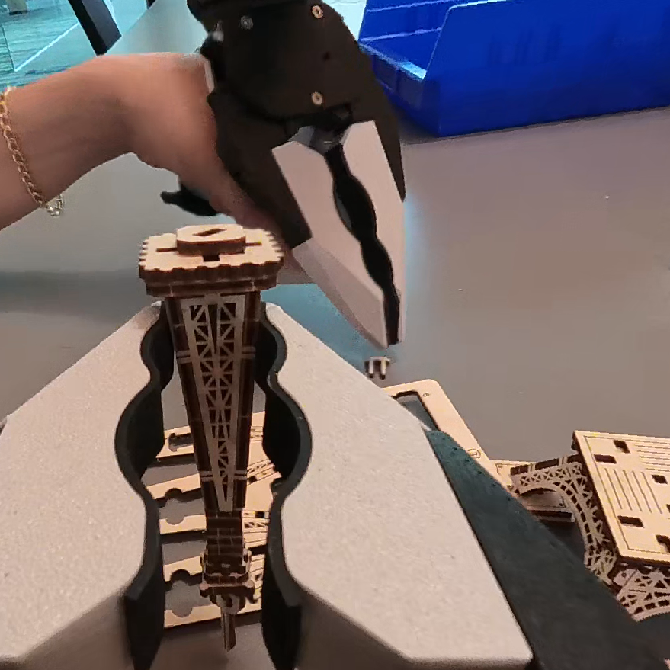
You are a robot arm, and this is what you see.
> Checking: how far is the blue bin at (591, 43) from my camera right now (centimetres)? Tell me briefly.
Roughly 55.4 cm.
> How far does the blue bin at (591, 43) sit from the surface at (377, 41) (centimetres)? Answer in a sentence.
It's about 22.9 cm.
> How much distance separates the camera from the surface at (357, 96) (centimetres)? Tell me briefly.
Maybe 29.3 cm.
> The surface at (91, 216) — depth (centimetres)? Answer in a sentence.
I'd say 45.4 cm.
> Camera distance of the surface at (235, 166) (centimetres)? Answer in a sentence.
I'd say 25.6 cm.
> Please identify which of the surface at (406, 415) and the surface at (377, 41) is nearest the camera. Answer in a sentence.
The closer one is the surface at (406, 415).
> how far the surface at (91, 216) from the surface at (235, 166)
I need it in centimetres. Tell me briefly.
About 24.9 cm, straight-line.
